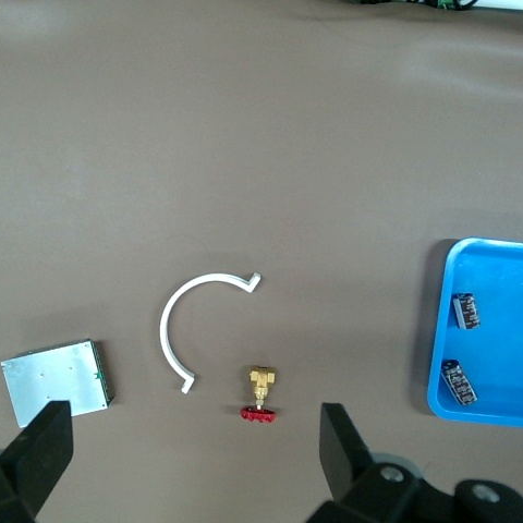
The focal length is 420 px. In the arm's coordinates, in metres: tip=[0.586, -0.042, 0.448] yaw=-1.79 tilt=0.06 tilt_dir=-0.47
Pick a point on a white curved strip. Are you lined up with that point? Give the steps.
White curved strip: pixel (224, 278)
Spot straight below the gripper: (211, 300)
Gap right in the picture ~ 0.020 m
Gap up in the picture ~ 0.032 m
Picture right, in the arm's axes = (cos(yaw), sin(yaw)) = (cos(-1.79), sin(-1.79)) = (-0.217, -0.976)
Picture up, in the arm's axes = (-sin(yaw), cos(yaw)) = (0.976, -0.217)
Move = gap right * picture right + gap up * picture up = 0.020 * (-0.217, -0.976) + 0.032 * (0.976, -0.217) = (0.027, -0.026) m
Goal = tip + move = (0.586, -0.042) + (0.027, -0.026) = (0.613, -0.068) m
Length of the move = sqrt(0.027**2 + (-0.026)**2) = 0.037 m
Lined up (within 0.02 m)? 0.037 >= 0.02, so no
